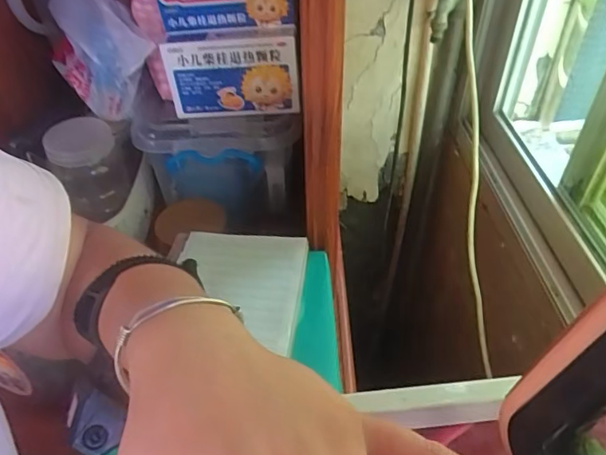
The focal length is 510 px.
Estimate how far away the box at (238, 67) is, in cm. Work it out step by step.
Edge pixels: (166, 75), (298, 69)
Physical size ≈ 14.8 cm
Apparent size = sqrt((298 - 166)^2 + (75 - 69)^2) = 132 px
Distance = focal length * physical size / apparent size = 510 * 14.8 / 132 = 57.2 cm
